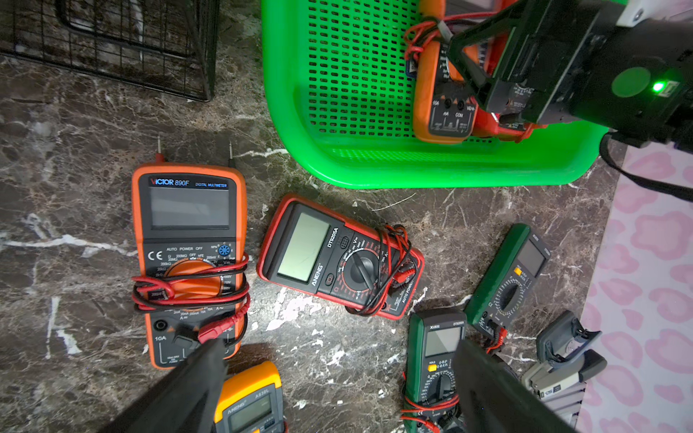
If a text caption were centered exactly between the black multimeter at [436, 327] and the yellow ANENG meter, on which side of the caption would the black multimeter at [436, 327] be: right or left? right
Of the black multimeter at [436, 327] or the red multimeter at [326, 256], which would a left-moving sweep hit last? the red multimeter
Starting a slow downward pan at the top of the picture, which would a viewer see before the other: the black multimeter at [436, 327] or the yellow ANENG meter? the black multimeter
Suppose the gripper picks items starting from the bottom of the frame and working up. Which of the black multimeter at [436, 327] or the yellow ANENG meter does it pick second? the black multimeter
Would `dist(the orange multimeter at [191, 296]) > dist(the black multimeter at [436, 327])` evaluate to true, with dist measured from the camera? no
